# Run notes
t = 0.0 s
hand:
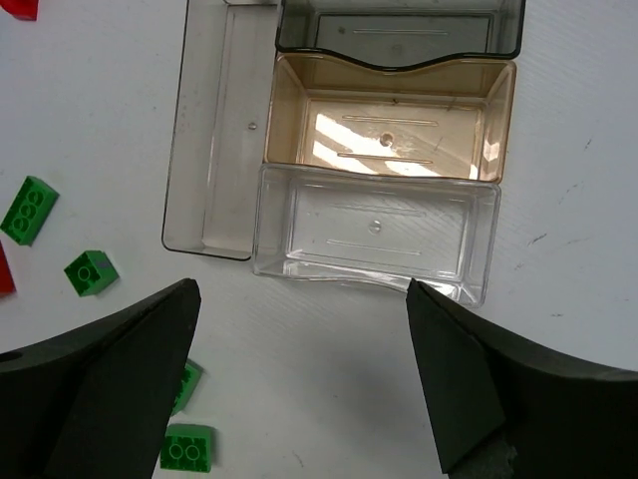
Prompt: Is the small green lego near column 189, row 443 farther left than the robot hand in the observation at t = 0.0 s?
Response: Yes.

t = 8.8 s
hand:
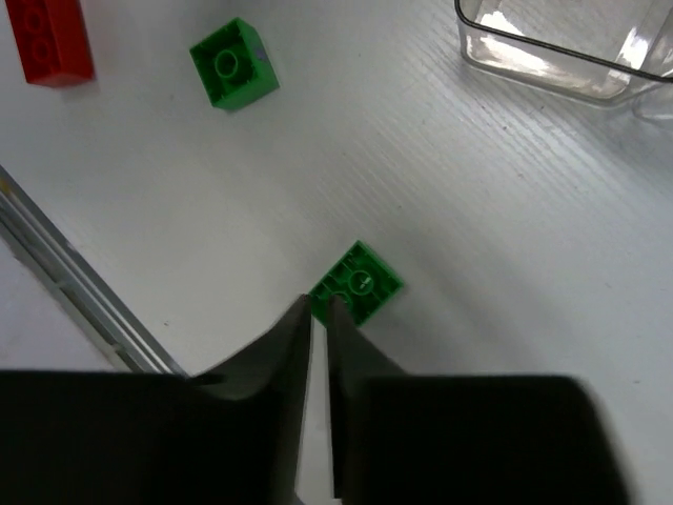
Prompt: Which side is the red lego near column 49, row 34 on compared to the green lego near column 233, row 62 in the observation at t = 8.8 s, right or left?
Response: Left.

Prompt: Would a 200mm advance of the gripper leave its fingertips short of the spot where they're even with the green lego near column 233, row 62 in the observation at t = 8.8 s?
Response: No.

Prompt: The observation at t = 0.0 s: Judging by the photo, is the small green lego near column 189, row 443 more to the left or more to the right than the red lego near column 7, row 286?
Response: Right.

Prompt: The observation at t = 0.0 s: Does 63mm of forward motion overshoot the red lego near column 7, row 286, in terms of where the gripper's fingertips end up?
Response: No.

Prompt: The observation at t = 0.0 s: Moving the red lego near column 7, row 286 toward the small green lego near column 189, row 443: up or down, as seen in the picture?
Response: Down.

